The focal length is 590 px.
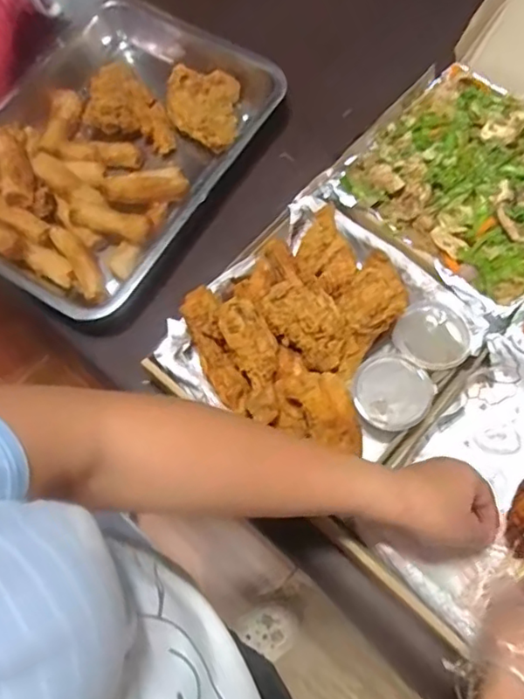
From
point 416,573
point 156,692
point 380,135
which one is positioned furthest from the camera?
point 380,135

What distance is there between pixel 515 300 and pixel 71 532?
448mm

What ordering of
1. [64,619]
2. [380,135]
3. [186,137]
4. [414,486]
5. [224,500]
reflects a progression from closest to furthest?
[64,619]
[224,500]
[414,486]
[380,135]
[186,137]

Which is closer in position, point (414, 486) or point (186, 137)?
point (414, 486)

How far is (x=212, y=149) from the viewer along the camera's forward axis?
65.3 cm

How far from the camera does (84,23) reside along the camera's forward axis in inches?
28.71

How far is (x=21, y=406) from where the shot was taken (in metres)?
0.295

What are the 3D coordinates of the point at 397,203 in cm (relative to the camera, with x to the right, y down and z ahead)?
(13.2, -14.0, 56.1)

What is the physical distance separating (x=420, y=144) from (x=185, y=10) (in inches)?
20.68

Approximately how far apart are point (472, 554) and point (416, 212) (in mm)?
315

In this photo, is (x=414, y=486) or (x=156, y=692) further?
(x=414, y=486)

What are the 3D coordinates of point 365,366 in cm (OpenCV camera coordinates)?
(9.4, 1.6, 52.0)

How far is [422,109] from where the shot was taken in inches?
23.60

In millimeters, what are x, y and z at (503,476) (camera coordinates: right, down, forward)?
(220, 116, 515)

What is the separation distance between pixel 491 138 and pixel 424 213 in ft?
0.302

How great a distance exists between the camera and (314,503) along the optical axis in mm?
376

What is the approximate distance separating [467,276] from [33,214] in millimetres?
441

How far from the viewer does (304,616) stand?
47.91 inches

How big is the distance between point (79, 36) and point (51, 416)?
0.599 meters

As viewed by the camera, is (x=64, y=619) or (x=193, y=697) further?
(x=193, y=697)

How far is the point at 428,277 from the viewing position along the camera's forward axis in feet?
1.810

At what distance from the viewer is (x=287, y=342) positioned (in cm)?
52.2

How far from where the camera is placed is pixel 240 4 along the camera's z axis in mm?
983
